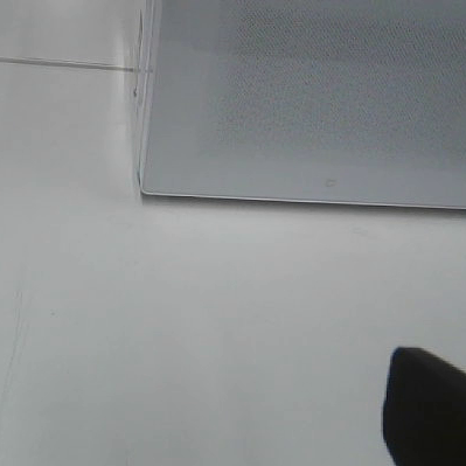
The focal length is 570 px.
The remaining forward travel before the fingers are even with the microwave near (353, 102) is 14.6 inches.
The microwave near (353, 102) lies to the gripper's right.
